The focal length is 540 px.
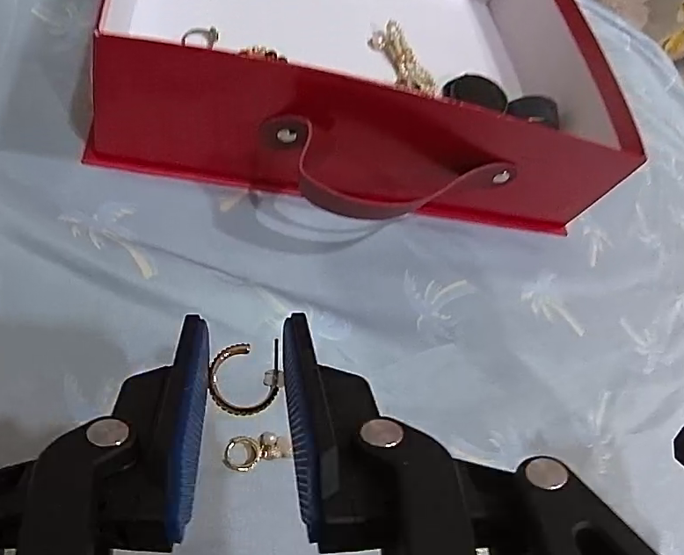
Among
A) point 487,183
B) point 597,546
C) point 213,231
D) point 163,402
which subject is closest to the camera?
point 597,546

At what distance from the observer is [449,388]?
273 mm

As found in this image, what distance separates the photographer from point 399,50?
369 millimetres

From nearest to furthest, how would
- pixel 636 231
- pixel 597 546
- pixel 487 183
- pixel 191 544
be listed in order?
pixel 597 546, pixel 191 544, pixel 487 183, pixel 636 231

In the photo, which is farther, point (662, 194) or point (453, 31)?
point (662, 194)

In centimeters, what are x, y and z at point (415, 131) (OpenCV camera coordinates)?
(3.8, -7.1, 26.0)

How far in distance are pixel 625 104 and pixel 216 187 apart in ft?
0.90

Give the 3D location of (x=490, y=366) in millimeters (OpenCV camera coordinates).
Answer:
(82, 50, 289)

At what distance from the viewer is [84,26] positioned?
0.979 ft

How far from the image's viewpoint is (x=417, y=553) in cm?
5.8

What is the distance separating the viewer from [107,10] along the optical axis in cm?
20.4

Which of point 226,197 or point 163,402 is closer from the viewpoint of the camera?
point 163,402

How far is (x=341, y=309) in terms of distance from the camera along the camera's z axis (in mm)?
270

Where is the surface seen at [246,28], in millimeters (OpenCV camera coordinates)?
(-62, -169, 338)

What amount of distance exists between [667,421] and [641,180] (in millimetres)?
249

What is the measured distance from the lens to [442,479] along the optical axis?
0.233 feet

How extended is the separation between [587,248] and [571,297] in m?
0.06

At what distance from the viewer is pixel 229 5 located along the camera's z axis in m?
0.34

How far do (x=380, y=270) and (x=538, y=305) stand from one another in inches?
4.40

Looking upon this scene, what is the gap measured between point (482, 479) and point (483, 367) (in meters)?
0.22

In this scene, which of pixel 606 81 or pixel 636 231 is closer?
pixel 606 81

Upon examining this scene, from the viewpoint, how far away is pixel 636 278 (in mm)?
387

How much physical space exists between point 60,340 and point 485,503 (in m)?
0.19
